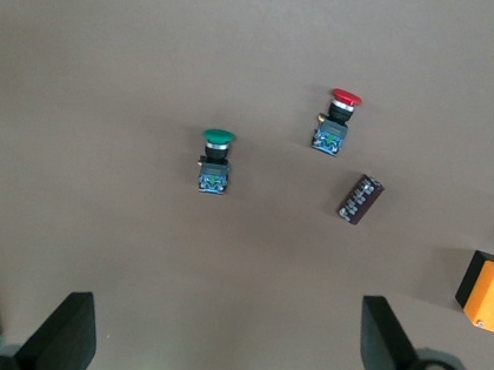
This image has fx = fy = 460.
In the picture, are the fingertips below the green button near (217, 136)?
Yes.
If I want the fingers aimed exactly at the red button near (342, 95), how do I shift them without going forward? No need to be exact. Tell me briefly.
About 112 mm to the right and 70 mm up.
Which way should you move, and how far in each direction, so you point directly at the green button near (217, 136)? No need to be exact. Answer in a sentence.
Move 43 mm to the left and 18 mm up.
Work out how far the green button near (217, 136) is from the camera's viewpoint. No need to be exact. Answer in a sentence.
It's about 570 mm away.
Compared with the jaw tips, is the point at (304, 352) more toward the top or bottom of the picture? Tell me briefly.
The point at (304, 352) is closer to the bottom edge than the jaw tips.
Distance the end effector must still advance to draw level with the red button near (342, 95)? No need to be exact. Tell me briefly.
401 mm more.
